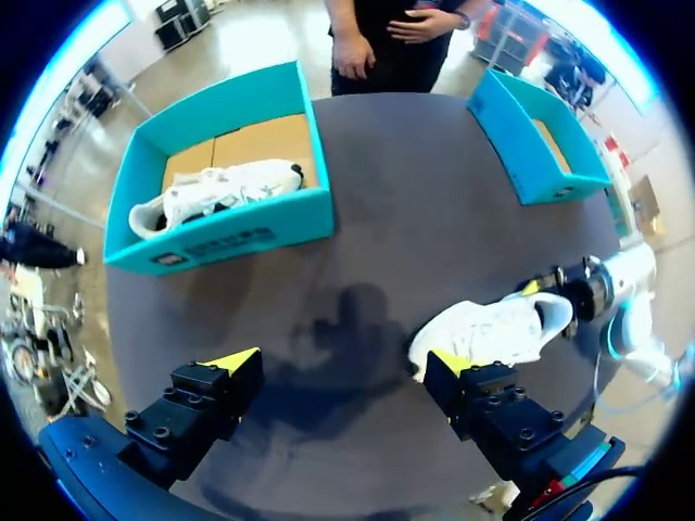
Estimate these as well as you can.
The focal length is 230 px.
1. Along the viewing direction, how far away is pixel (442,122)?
0.410 m
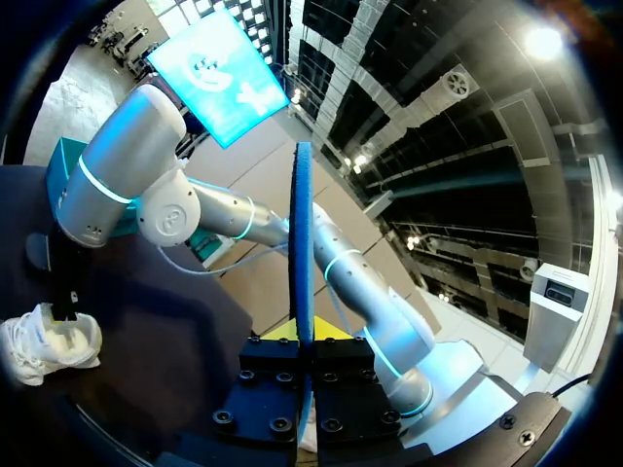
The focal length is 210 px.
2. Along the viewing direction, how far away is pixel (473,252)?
5.129 m
